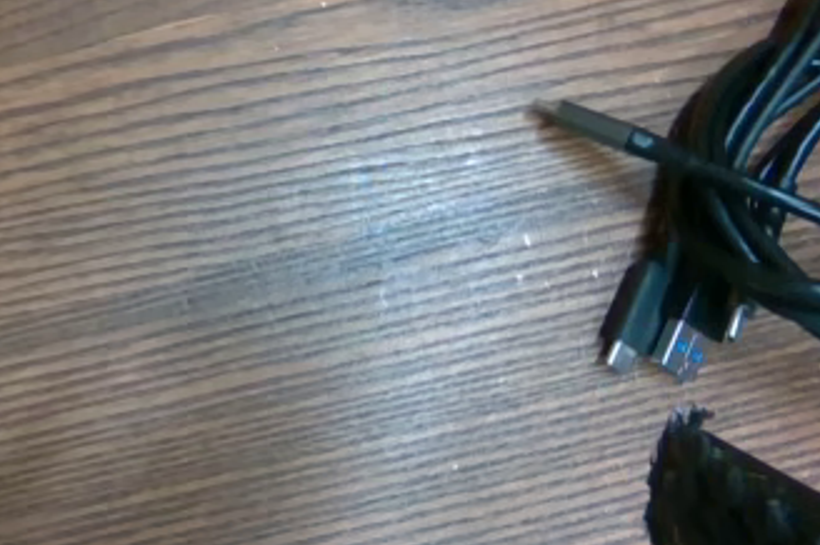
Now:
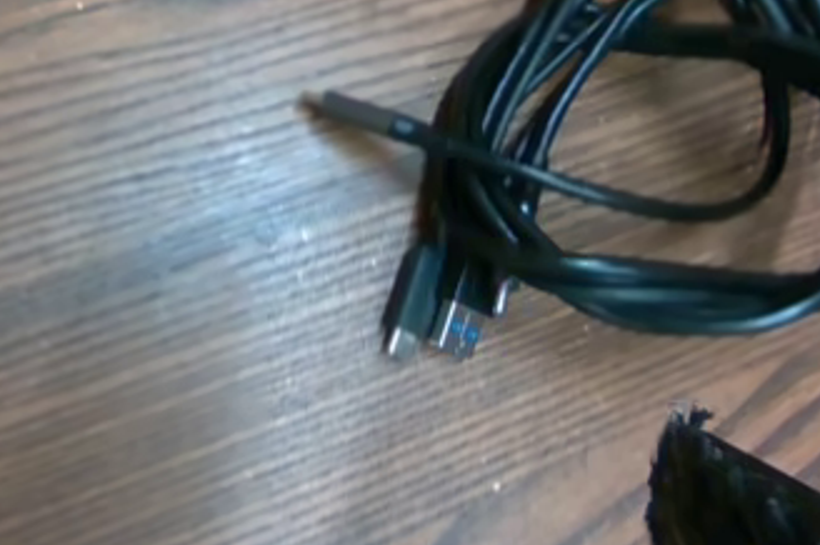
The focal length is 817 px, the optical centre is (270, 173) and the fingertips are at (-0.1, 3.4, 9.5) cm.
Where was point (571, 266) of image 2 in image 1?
out of view
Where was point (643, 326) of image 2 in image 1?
out of view
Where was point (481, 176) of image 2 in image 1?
[722, 194]
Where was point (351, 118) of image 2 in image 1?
[584, 128]
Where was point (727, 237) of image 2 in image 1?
out of view
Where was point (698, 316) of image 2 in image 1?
out of view
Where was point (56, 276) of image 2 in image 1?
[285, 254]
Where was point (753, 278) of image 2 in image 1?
out of view
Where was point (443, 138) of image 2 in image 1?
[684, 154]
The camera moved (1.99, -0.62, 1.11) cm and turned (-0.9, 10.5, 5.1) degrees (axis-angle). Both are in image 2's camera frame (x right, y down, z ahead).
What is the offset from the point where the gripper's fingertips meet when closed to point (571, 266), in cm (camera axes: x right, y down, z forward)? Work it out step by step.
In image 1: out of view, so can't triangulate
Estimated depth: about 17.8 cm
Right of the camera = (x - centre x) * depth / focal length = (571 - 270) * 17.8 / 817 = 6.6 cm
Down from the camera = (y - centre y) * depth / focal length = (266 - 173) * 17.8 / 817 = 2.0 cm
Offset = (right, down, depth) - fingertips = (6.6, 2.0, 17.8) - (-0.1, 3.4, 9.5) = (6.7, -1.4, 8.3) cm
Would the fingertips close on that exact spot? no
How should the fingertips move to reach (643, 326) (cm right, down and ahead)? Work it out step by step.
In image 1: out of view, so can't triangulate
Estimated depth: about 18.3 cm
Right of the camera = (x - centre x) * depth / focal length = (643 - 270) * 18.3 / 817 = 8.4 cm
Down from the camera = (y - centre y) * depth / focal length = (326 - 173) * 18.3 / 817 = 3.4 cm
Offset = (right, down, depth) - fingertips = (8.4, 3.4, 18.3) - (-0.1, 3.4, 9.5) = (8.5, 0.0, 8.8) cm
Would the fingertips close on that exact spot? no
